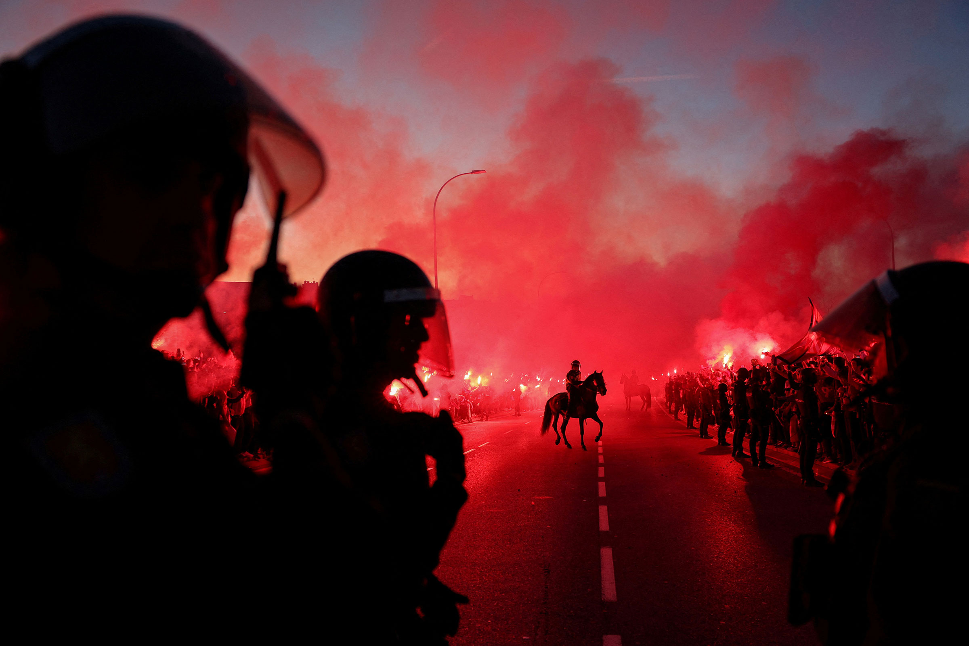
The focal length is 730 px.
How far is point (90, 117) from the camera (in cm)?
78.9
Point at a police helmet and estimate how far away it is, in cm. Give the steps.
Location: (383, 296)
Edges: (327, 272), (449, 335)
Size in pixels = √((449 − 327)² + (335 − 272)²) = 137 px
True size ≈ 29.3 cm
Distance = focal length × true size ÷ size in pixels = 730 × 29.3 ÷ 137 = 156.1 cm
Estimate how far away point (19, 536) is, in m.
0.683
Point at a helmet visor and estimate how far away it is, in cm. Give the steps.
Location: (433, 326)
Edges: (412, 288), (449, 377)
Size in pixels = √((449 − 412)² + (377 − 288)²) = 96 px
True size ≈ 23.3 cm
Distance = focal length × true size ÷ size in pixels = 730 × 23.3 ÷ 96 = 177.2 cm
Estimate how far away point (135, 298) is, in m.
0.810
